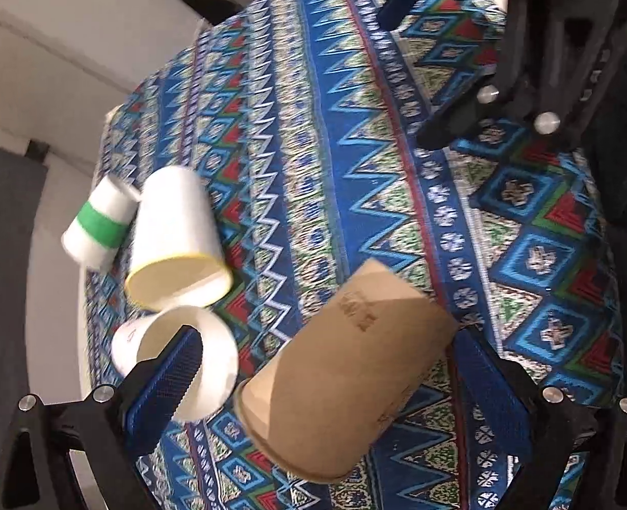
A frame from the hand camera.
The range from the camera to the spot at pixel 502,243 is 14 centimeters.
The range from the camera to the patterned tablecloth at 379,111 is 19 centimeters.
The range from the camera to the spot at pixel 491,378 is 8 centimeters.
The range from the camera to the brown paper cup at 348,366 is 11 centimeters.
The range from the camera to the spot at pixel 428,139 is 13 centimeters.
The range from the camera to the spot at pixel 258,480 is 18 centimeters.
